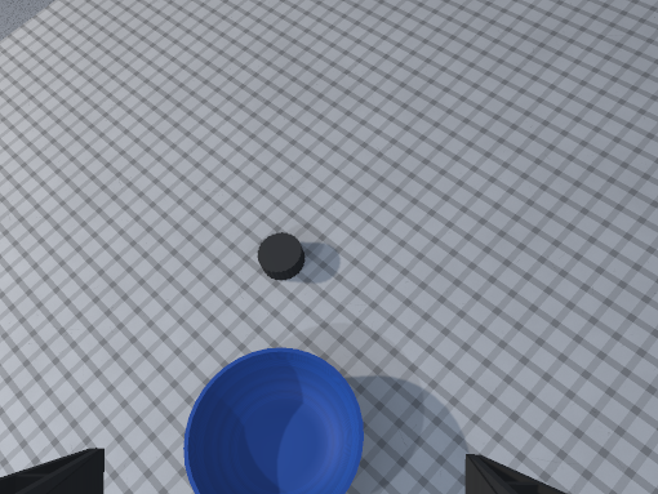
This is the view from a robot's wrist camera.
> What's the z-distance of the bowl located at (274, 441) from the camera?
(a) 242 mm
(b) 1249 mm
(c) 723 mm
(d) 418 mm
d
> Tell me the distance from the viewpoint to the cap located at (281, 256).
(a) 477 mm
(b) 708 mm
a
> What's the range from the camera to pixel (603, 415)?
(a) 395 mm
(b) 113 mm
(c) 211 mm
a
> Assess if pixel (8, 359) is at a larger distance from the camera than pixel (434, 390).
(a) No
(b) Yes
b
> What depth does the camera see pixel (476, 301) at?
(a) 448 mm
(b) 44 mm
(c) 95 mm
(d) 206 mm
a
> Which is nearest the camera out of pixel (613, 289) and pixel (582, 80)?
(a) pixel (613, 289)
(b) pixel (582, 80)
a
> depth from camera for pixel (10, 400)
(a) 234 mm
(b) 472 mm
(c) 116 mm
b
